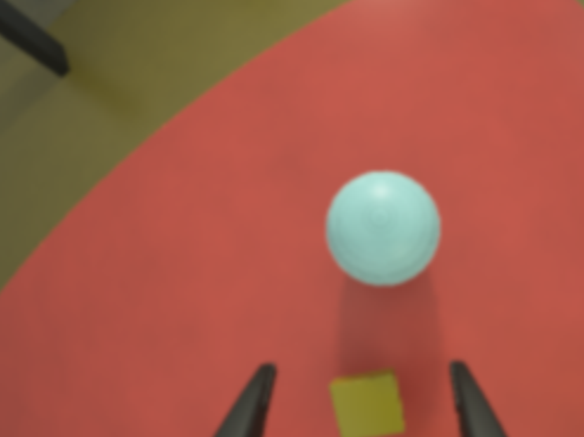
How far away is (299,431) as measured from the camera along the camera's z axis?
0.860 ft

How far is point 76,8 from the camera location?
142.8 centimetres

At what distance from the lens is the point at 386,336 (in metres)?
0.260

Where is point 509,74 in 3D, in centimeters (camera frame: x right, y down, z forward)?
(15.7, -11.4, 27.4)

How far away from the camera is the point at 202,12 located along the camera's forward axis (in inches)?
48.06

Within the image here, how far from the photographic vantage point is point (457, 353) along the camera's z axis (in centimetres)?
24.5

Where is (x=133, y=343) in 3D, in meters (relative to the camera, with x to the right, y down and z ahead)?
(-0.129, 0.093, 0.308)

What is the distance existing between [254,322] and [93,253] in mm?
159

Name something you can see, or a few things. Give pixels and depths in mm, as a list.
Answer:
- block (367,405): 227 mm
- ball (381,227): 209 mm

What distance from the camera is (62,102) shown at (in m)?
1.312

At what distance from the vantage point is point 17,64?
146.7 centimetres

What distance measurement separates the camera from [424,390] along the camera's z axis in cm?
24.6
